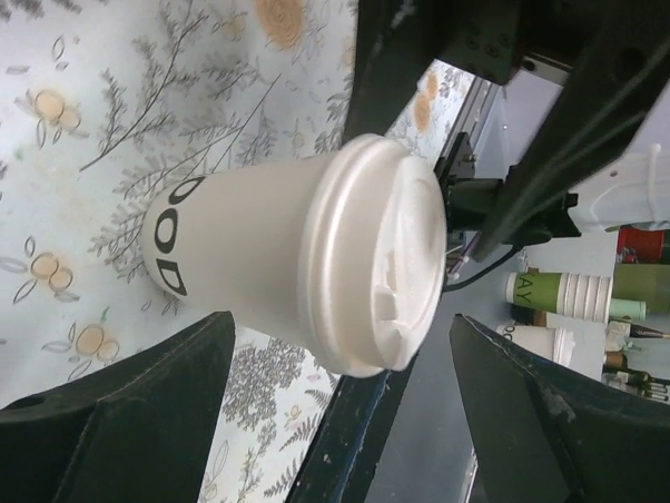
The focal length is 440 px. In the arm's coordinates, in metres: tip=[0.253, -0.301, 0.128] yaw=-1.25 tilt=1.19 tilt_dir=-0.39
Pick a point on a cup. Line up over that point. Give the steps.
Cup: pixel (296, 247)
Spot straight below the gripper: (342, 323)
Gap right in the image ≈ -0.017 m
Gap up in the image ≈ 0.026 m
Image right, in the arm's axes = (cos(yaw), sin(yaw)) = (cos(-1.25), sin(-1.25)) = (0.315, -0.949)
Image up, in the arm's axes = (-sin(yaw), cos(yaw)) = (0.949, 0.315)
Move = gap right · image right + gap up · image up = -0.017 · (0.315, -0.949) + 0.026 · (0.949, 0.315) = (0.019, 0.024) m
New position = tip + move = (0.253, -0.301) + (0.019, 0.024) = (0.272, -0.277) m
Distance to move = √(0.019² + 0.024²) = 0.031 m
Already lined up (within 0.02 m)? 0.031 ≥ 0.02, so no
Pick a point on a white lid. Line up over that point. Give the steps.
White lid: pixel (373, 247)
Spot straight below the gripper: (342, 323)
Gap right in the image ≈ -0.011 m (measured parallel to the ground, though from here the point appears right of the landing spot)
Gap up in the image ≈ 0.027 m
Image right, in the arm's axes = (cos(yaw), sin(yaw)) = (cos(-1.25), sin(-1.25)) = (0.315, -0.949)
Image up, in the arm's axes = (-sin(yaw), cos(yaw)) = (0.949, 0.315)
Move = gap right · image right + gap up · image up = -0.011 · (0.315, -0.949) + 0.027 · (0.949, 0.315) = (0.022, 0.019) m
New position = tip + move = (0.253, -0.301) + (0.022, 0.019) = (0.275, -0.282) m
Distance to move = √(0.022² + 0.019²) = 0.029 m
Already lined up (within 0.02 m)? 0.029 ≥ 0.02, so no
